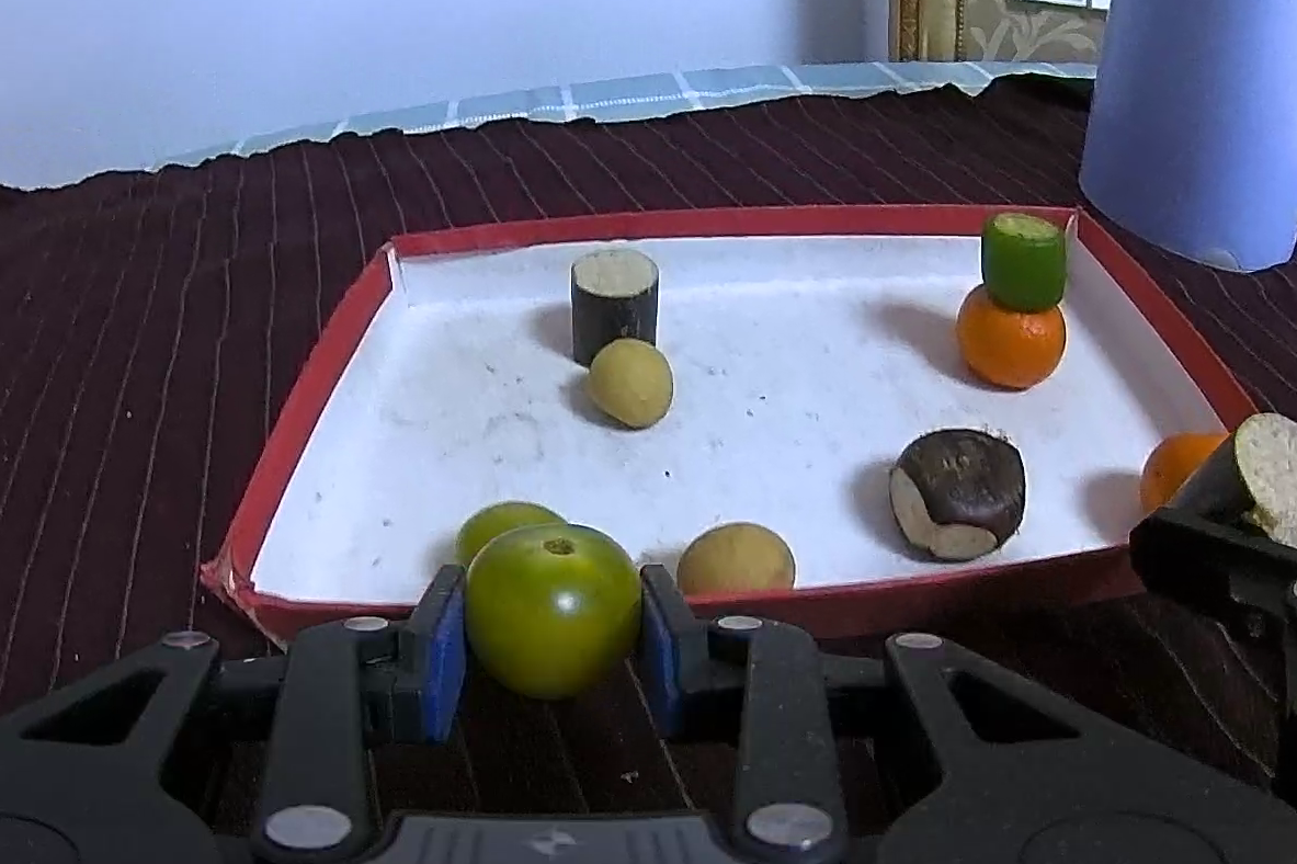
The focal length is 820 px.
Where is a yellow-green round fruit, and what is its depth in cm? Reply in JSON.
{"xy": [549, 611], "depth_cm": 12.6}
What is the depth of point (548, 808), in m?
0.174
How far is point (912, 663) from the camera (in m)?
0.085
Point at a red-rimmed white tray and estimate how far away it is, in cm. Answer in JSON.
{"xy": [806, 329], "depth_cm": 30.9}
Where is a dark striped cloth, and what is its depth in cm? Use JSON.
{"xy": [8, 518], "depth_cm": 27.3}
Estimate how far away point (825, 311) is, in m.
0.316
